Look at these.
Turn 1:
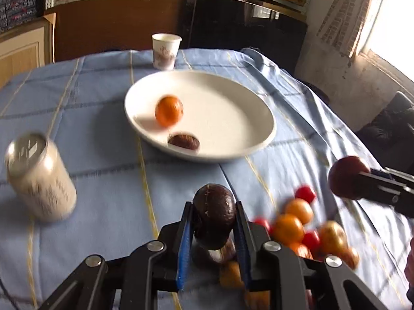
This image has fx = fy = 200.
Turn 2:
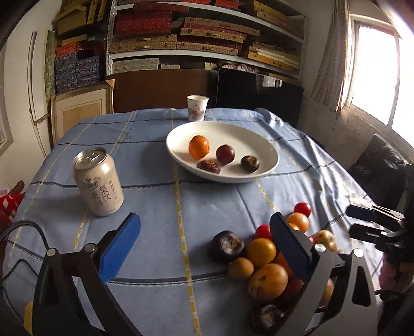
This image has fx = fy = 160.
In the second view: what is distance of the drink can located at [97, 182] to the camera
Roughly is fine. Around 17 cm
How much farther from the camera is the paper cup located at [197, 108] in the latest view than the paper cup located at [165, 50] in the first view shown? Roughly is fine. 7 cm
